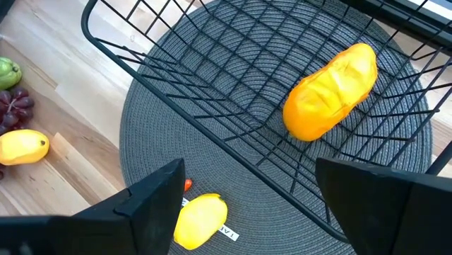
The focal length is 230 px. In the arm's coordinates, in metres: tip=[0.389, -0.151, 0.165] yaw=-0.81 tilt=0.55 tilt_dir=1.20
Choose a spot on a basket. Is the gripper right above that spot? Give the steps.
Basket: at (227, 68)
Where the gripper would land: (275, 162)
Error right in the picture ≈ -0.059 m
Error up in the picture ≈ 0.120 m
Picture right, in the arm's axes = (cos(yaw), sin(yaw)) = (cos(-0.81), sin(-0.81)) = (0.689, -0.724)
Picture up, in the arm's axes = (-sin(yaw), cos(yaw)) = (0.724, 0.689)
Move = error right · picture right + error up · picture up = -0.059 · (0.689, -0.724) + 0.120 · (0.724, 0.689) = (0.046, 0.125) m
Target = tip + move = (0.389, -0.151) + (0.046, 0.125) = (0.435, -0.026) m
Distance to move = √(0.046² + 0.125²) = 0.133 m
Lined up (within 0.02 m)? 0.133 ≥ 0.02, so no
